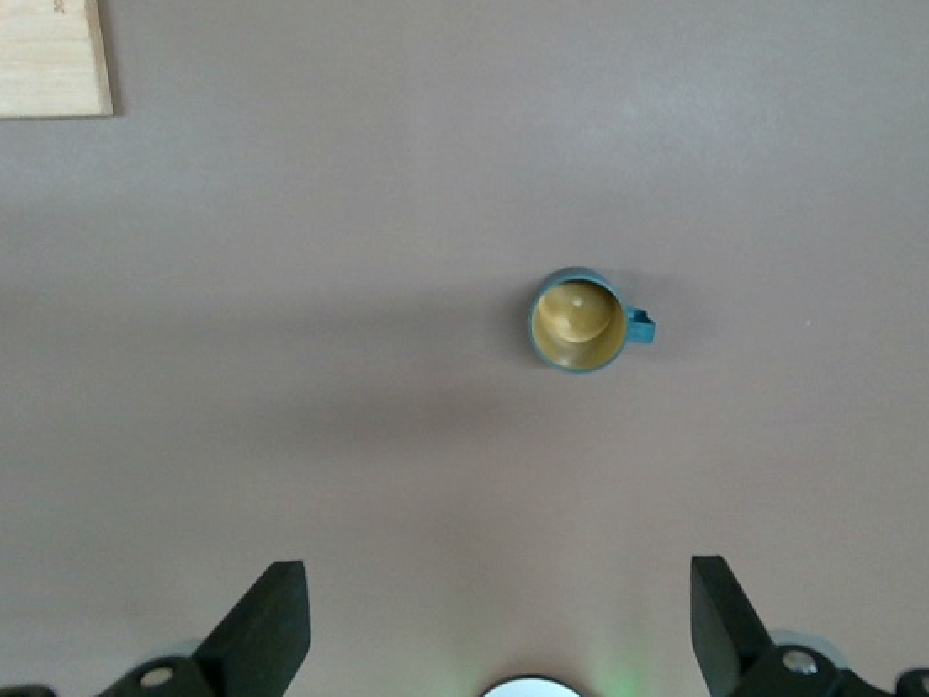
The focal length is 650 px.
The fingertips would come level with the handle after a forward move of 0.39 m.
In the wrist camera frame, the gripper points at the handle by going up.
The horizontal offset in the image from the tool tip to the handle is 0.10 m right.
